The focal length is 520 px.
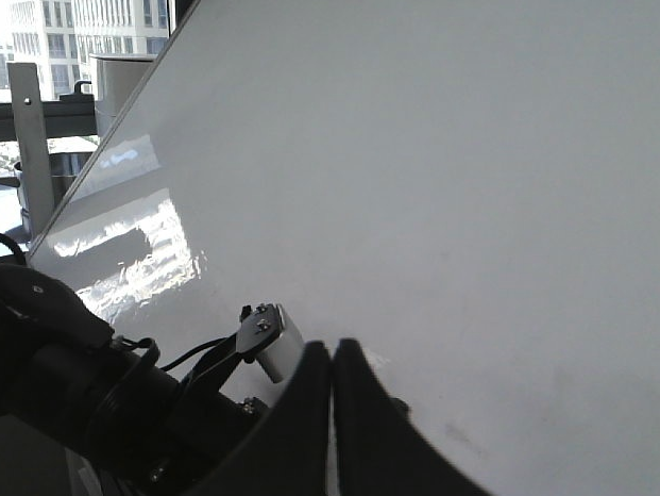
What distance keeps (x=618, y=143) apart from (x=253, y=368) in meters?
0.31

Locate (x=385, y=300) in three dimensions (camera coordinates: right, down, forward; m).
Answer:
(0.040, 0.038, 0.379)

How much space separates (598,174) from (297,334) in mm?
205

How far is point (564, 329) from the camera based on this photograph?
296 millimetres

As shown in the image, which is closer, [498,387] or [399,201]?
[498,387]

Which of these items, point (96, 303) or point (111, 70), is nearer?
point (96, 303)

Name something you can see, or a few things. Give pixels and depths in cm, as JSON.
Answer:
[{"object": "board", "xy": [466, 151], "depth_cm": 38.3}]

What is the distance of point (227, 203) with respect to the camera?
1.806 feet

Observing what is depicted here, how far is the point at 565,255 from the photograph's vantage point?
0.31m

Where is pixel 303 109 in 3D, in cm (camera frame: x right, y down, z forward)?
(-2.7, -14.2, 53.1)

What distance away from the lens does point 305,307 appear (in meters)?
0.42

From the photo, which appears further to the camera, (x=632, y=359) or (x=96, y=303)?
(x=96, y=303)

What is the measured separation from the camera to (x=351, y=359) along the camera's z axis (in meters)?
0.10

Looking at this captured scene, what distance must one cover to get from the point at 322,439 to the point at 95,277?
2.172 feet

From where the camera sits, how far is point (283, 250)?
468mm

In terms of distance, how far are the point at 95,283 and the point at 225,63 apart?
327 mm

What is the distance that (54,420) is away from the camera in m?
0.26

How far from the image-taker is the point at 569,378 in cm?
28.6
